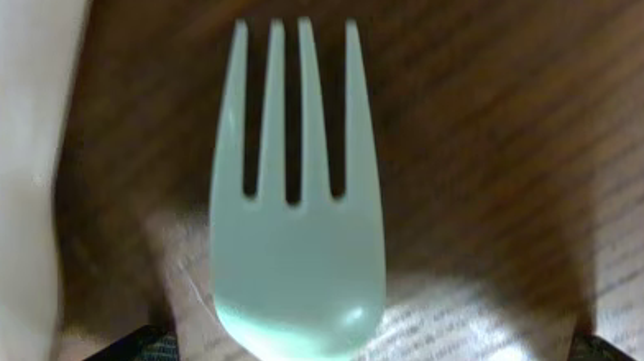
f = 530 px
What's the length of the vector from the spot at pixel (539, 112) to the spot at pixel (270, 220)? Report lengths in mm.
43 mm

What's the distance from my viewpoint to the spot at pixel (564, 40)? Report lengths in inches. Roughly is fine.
3 in

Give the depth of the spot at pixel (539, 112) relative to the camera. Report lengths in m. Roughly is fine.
0.08 m

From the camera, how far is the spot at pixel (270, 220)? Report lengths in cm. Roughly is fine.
8 cm

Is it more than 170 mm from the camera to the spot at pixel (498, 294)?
no

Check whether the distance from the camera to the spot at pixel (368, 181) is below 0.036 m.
no

